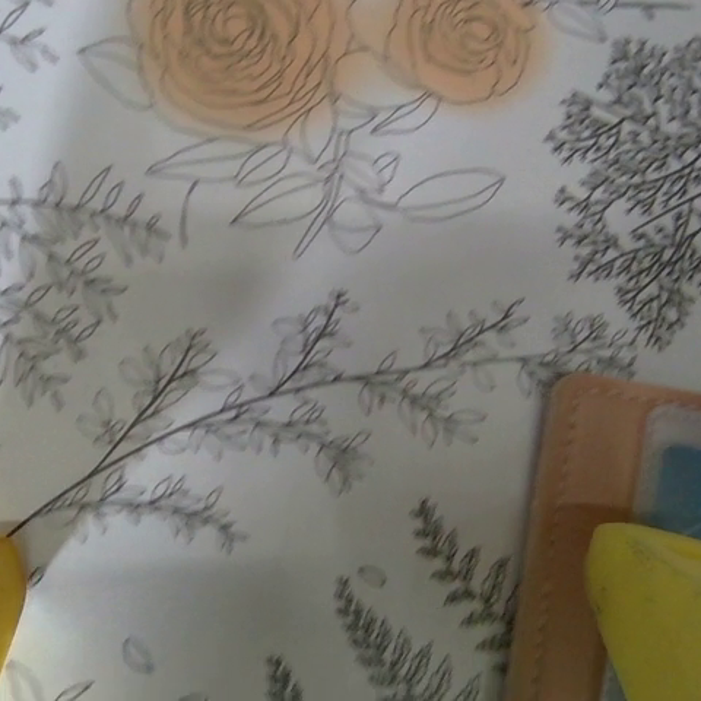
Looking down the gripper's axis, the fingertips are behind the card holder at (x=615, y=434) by 1.5 centimeters.
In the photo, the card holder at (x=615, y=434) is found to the right of the gripper.
